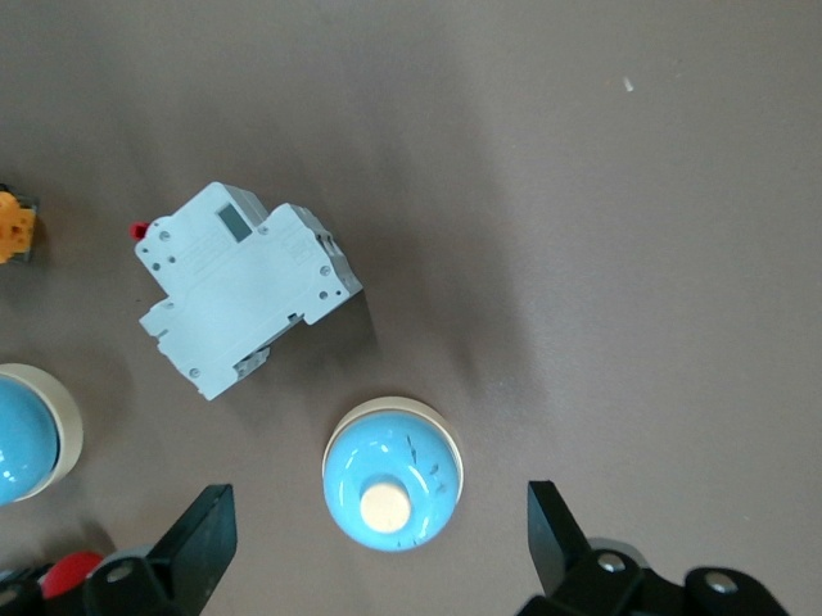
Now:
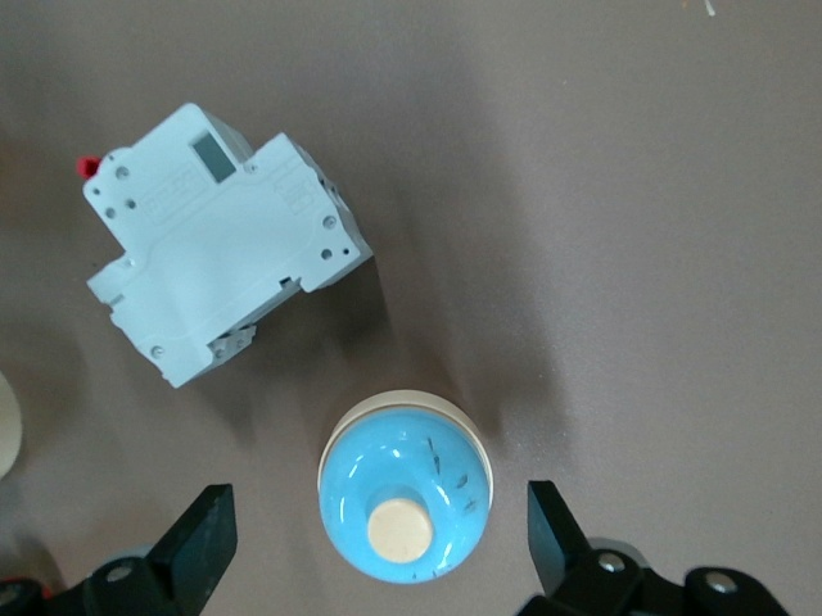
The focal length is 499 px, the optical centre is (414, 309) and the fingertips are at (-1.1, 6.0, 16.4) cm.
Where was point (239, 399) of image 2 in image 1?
[258, 405]
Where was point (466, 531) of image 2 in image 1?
[439, 508]
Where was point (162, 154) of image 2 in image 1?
[195, 221]
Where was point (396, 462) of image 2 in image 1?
[382, 455]
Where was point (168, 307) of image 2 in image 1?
[203, 338]
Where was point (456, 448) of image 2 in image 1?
[430, 443]
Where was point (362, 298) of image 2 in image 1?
[354, 322]
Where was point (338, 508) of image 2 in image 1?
[337, 491]
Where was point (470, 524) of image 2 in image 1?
[442, 502]
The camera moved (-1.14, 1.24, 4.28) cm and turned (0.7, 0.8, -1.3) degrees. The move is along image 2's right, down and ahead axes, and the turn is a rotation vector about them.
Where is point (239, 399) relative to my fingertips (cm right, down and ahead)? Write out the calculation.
In image 1: (258, 405)
Lens distortion: small
With the camera's turn undone = (258, 405) rotated by (-0.7, -0.8, 1.3) degrees = (248, 408)
Parallax in x = 248 - 239 = 9 px, too small to triangulate
Depth by eye ~ 18.9 cm
Right of the camera = (x - centre x) * depth / focal length = (239 - 414) * 18.9 / 499 = -6.6 cm
Down from the camera = (y - centre y) * depth / focal length = (399 - 309) * 18.9 / 499 = 3.4 cm
From the fingertips = (right, down, depth) - fingertips = (-6.6, 3.4, 18.9) - (-1.1, 6.0, 16.4) = (-5.5, -2.6, 2.5) cm
Would closing now pinch that exact spot? no
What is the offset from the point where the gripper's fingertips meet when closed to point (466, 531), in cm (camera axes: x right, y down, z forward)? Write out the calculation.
In image 1: (439, 508)
Lens distortion: small
With the camera's turn undone = (439, 508) rotated by (-0.7, -0.8, 1.3) degrees = (428, 515)
Parallax in x = 428 - 466 = -38 px
Pixels from centre = 428 - 414 = 14 px
Depth = (focal length * move right - pixels from centre * move ahead) / parallax = (499 * (-1.14) - 14 * 4.28) / (-38) = (-568.86 - 59.92) / (-38) = -628.78 / (-38) = 16.5 cm
Right of the camera = (x - centre x) * depth / focal length = (466 - 414) * 16.5 / 499 = 1.7 cm
Down from the camera = (y - centre y) * depth / focal length = (531 - 309) * 16.5 / 499 = 7.3 cm
From the fingertips = (right, down, depth) - fingertips = (1.7, 7.3, 16.5) - (-1.1, 6.0, 16.4) = (2.8, 1.3, 0.1) cm
Would closing now pinch that exact spot? maybe
